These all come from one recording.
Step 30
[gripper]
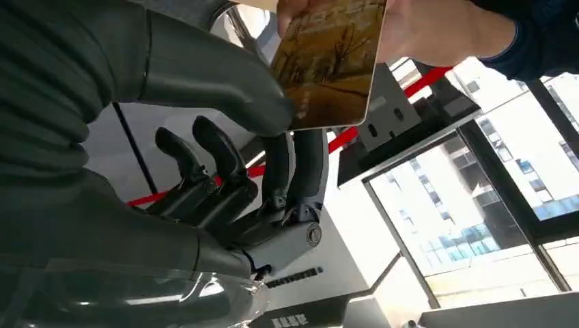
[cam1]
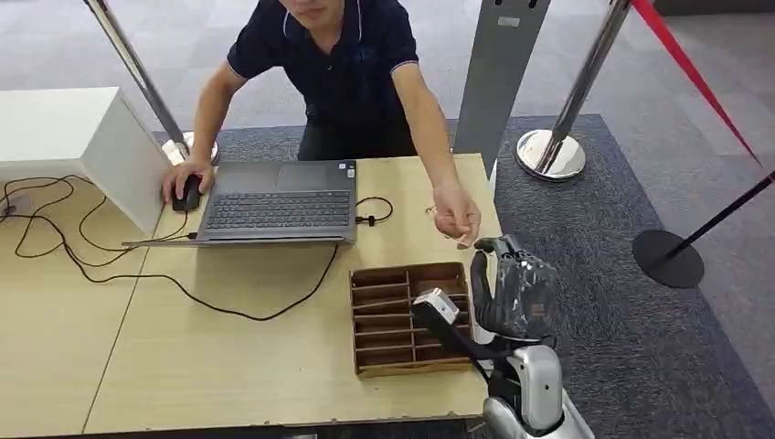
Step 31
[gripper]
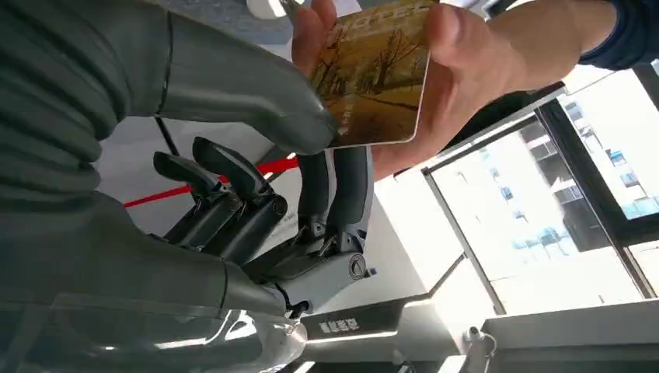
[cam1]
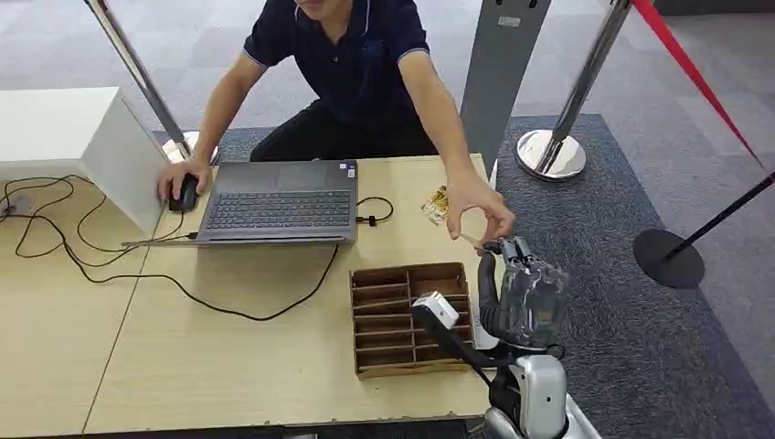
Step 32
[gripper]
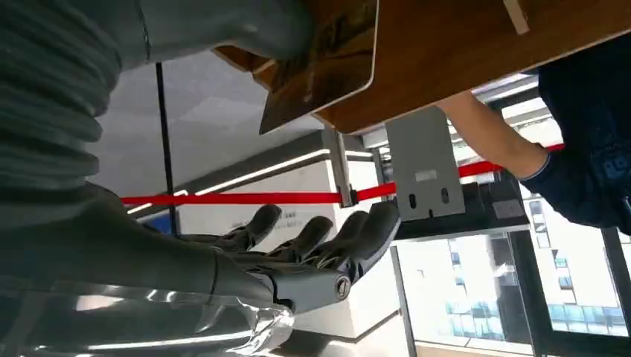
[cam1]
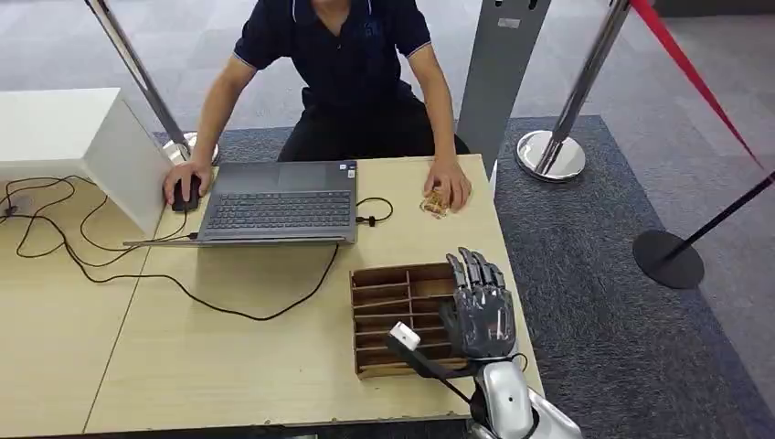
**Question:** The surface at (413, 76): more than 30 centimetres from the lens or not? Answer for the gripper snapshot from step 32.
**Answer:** No

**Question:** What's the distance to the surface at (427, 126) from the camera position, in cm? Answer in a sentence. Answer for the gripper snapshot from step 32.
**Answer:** The surface at (427, 126) has a depth from the camera of 106 centimetres.

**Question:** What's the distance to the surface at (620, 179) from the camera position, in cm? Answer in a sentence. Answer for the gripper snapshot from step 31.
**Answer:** From the lens, the surface at (620, 179) is about 285 centimetres away.

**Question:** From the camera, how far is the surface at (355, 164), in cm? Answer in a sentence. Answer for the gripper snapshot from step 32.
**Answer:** The image puts the surface at (355, 164) at a depth of 390 centimetres.

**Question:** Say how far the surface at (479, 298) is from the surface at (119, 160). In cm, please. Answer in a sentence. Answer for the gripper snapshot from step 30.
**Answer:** A string stretched from the surface at (479, 298) to the surface at (119, 160) would measure 449 centimetres.

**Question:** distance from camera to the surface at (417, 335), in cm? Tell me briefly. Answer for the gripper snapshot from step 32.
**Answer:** The scene depth at the surface at (417, 335) is 414 centimetres.

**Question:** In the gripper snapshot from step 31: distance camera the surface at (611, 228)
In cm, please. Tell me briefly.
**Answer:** The depth of the surface at (611, 228) is 292 centimetres.

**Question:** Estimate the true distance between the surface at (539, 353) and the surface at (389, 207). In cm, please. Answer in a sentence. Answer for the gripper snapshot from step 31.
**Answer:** The direct distance between the surface at (539, 353) and the surface at (389, 207) works out to 195 centimetres.

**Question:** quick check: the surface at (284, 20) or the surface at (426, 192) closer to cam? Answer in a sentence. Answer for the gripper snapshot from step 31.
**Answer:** Out of the surface at (284, 20) and the surface at (426, 192), closest to the camera is the surface at (284, 20).

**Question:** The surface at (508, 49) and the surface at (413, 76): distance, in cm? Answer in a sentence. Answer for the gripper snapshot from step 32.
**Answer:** In the real scene, the surface at (508, 49) and the surface at (413, 76) are separated by 4 centimetres, point to point.

